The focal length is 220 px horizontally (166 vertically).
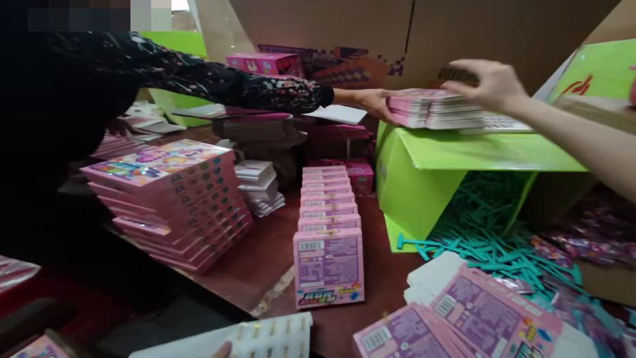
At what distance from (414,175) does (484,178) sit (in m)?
0.308

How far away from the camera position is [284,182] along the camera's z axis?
0.777 m

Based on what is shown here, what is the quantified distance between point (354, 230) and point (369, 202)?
31.3 centimetres

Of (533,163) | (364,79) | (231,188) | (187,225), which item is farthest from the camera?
(364,79)

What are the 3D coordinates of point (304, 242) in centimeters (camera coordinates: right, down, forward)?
(-2.0, 15.8, 44.9)

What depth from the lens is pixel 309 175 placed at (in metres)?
0.645

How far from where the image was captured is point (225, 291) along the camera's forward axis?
55.6cm

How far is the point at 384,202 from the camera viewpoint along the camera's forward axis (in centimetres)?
64.6

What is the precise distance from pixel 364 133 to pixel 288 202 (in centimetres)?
43.3

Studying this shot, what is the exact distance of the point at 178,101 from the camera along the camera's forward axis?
1.399 metres

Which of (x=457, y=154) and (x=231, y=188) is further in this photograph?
(x=231, y=188)

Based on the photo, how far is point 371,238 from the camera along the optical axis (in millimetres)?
619

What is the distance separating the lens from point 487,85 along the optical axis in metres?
0.250

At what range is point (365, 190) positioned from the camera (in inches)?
28.82

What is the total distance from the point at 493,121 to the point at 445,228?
41.1cm

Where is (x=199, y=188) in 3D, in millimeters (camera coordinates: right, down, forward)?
(-236, 22, 503)

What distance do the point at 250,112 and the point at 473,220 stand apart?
74.5cm

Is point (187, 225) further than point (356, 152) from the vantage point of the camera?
No

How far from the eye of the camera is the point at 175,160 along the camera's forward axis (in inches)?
18.37

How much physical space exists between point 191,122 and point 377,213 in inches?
58.56

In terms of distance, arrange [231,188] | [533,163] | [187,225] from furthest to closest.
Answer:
[231,188] → [187,225] → [533,163]

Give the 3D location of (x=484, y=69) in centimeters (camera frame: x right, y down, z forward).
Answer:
(23.7, -20.6, 25.2)

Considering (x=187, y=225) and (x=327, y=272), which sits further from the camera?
(x=187, y=225)
